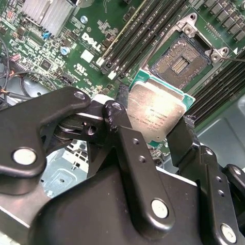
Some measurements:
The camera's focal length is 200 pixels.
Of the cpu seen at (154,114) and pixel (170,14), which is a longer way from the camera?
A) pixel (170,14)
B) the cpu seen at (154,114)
A
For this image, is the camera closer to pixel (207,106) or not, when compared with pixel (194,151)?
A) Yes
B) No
B
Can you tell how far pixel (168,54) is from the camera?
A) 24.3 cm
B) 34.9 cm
A
